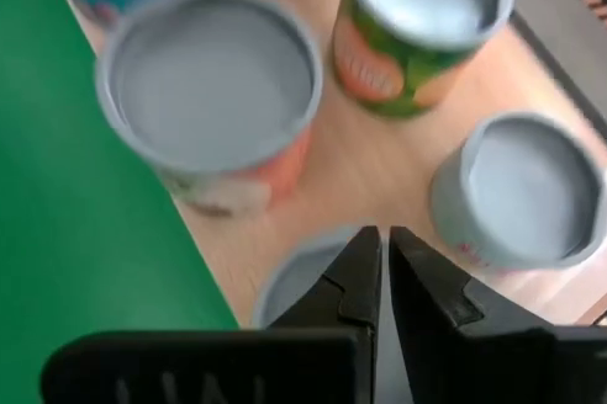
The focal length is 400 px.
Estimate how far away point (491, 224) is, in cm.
15.1
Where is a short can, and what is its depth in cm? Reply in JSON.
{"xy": [210, 73], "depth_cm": 13.1}
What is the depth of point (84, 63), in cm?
34.3
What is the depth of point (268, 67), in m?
0.132
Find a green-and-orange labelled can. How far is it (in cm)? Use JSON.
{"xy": [426, 9], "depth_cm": 15.3}
